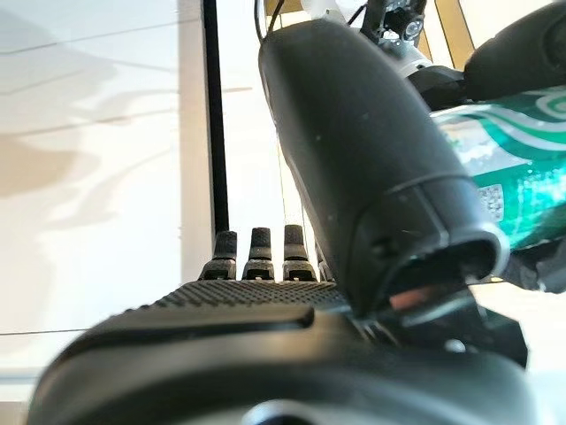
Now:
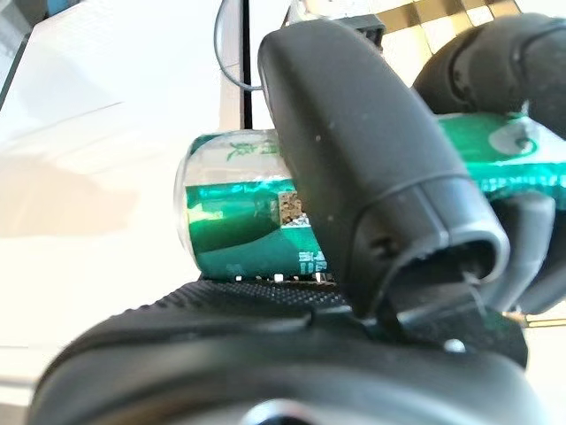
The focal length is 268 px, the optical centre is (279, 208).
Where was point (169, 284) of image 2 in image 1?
[131, 268]
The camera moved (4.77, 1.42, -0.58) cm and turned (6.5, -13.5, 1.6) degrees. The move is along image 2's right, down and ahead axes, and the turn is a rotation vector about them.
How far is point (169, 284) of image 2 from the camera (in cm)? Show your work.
In image 1: (131, 268)
Lens distortion: small
With the camera's turn undone = (131, 268) rotated by (-6.5, 13.5, -1.6) degrees = (204, 297)
Disparity in x = 204 − 169 = 35 px
Pixels from centre = 204 − 279 = -75 px
Depth = (focal length × move right − pixels from centre × move ahead) / disparity = (268 × 4.77 − (-75) × (-0.58)) / 35 = (1278.36 − 43.5) / 35 = 1234.86 / 35 = 35.3 cm
